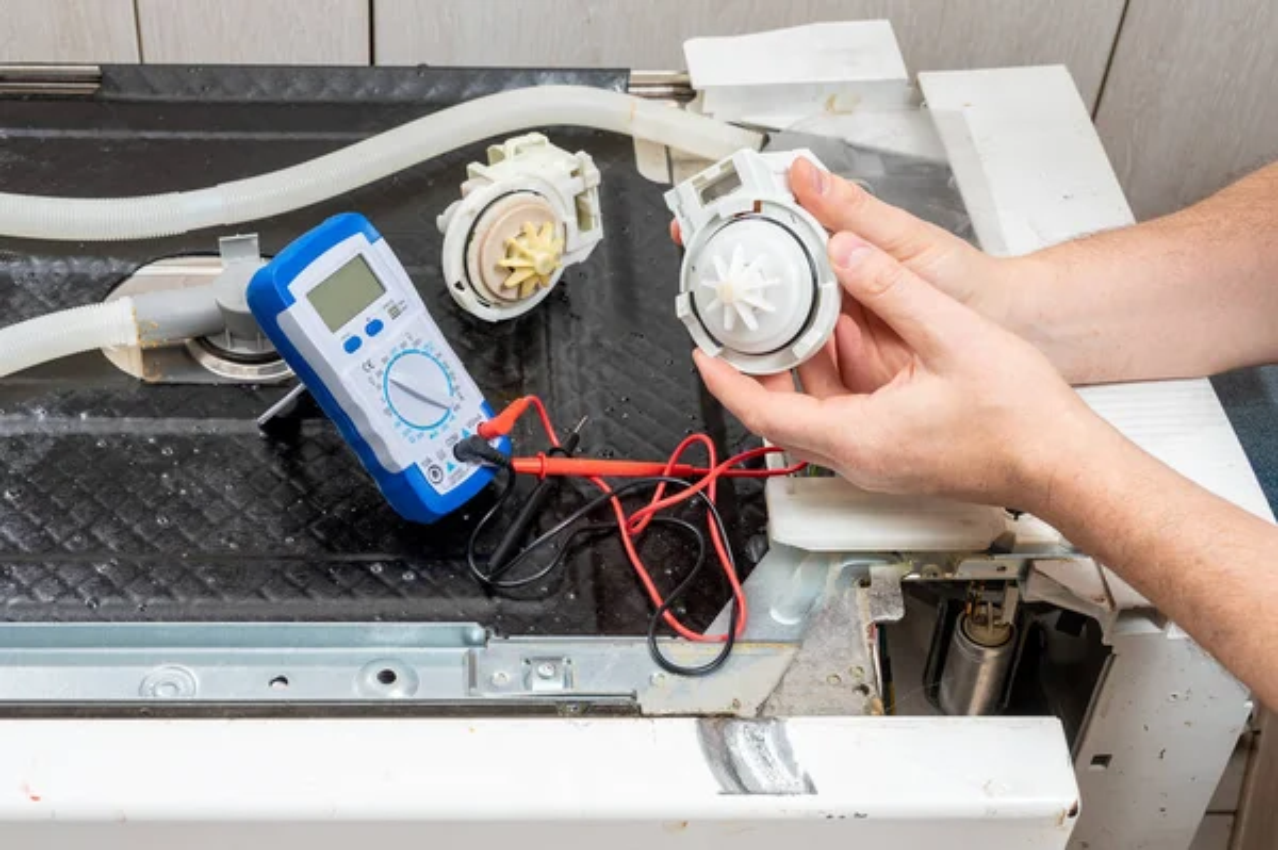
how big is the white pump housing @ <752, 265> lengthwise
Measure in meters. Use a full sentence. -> The true length of the white pump housing @ <752, 265>, not its pixel size, is 0.094 meters.
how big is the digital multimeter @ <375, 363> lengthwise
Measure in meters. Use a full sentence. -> The true length of the digital multimeter @ <375, 363>, not its pixel size, is 0.138 meters.
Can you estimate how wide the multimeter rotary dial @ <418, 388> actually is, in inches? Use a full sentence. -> The multimeter rotary dial @ <418, 388> is roughly 1.5 inches across.
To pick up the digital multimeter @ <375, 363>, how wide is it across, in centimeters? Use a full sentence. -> Width-wise, the digital multimeter @ <375, 363> comes in at 6.3 centimeters.
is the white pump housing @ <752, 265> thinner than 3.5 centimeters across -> No
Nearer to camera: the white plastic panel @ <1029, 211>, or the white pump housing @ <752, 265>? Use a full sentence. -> Between the white plastic panel @ <1029, 211> and the white pump housing @ <752, 265>, the lens is nearest to the white pump housing.
